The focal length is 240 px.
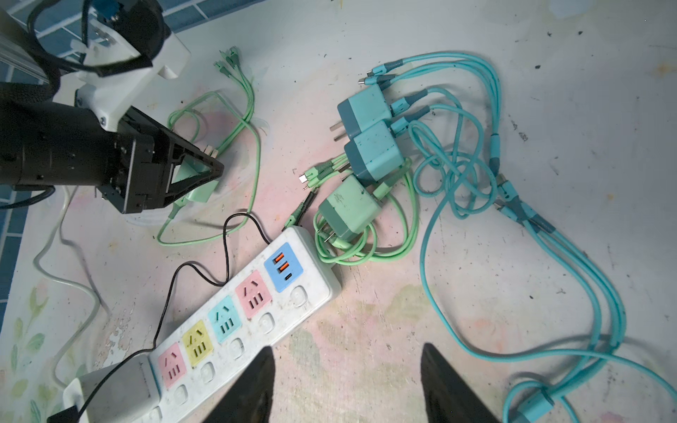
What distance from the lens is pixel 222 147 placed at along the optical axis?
0.32 meters

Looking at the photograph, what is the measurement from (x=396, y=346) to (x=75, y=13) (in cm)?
70.8

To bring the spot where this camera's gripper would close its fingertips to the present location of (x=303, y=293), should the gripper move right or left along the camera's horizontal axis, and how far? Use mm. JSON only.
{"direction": "left", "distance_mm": 36}

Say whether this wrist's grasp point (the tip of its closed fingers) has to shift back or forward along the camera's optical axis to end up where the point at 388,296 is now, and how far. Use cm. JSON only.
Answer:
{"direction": "forward", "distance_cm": 13.2}

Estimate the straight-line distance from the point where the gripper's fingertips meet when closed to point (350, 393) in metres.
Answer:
0.16

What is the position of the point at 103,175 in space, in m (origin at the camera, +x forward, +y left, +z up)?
(0.201, 0.204, 0.037)

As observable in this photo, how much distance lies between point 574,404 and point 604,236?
0.12 meters

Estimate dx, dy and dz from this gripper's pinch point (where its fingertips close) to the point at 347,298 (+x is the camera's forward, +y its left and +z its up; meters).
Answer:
(0.144, -0.004, -0.021)

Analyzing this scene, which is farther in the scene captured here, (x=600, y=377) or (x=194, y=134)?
(x=194, y=134)

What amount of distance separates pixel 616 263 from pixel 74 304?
2.205 ft

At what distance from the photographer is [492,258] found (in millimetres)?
203

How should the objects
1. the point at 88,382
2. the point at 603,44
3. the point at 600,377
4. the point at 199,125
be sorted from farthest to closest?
the point at 199,125, the point at 88,382, the point at 603,44, the point at 600,377

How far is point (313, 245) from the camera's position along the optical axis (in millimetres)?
238

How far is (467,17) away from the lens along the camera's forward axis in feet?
0.79

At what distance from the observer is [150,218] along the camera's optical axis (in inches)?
13.78

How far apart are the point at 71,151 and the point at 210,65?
246mm

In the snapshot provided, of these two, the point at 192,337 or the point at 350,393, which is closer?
the point at 350,393

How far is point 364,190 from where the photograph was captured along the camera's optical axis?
0.21m

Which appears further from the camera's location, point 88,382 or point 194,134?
point 194,134

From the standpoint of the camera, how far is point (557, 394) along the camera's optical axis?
165 mm

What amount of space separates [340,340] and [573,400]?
0.598 feet

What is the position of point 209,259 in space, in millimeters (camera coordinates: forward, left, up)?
(302, 171, -45)

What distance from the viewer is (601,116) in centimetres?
19.3

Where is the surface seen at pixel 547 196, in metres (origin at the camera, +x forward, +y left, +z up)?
(0.197, -0.167, 0.020)

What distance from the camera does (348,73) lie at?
0.905ft

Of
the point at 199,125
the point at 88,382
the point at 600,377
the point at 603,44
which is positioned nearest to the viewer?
the point at 600,377

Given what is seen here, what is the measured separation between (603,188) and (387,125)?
6.98 inches
